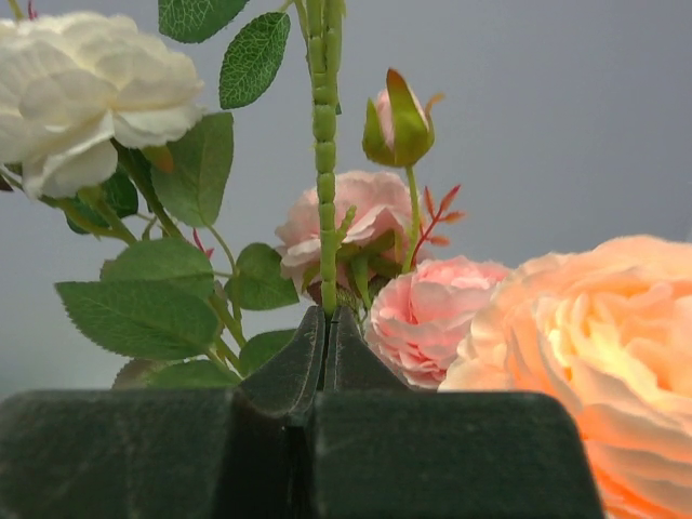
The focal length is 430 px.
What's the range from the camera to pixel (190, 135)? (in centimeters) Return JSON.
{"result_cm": 16.3}

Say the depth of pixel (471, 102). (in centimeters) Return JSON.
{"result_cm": 42.9}

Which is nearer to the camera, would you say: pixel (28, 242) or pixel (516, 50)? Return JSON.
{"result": "pixel (516, 50)"}

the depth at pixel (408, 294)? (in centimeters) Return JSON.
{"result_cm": 16.3}

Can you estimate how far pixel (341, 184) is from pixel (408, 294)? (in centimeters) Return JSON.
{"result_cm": 5.8}

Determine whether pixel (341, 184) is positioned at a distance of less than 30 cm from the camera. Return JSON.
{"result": true}

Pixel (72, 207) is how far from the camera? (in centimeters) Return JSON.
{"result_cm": 16.8}

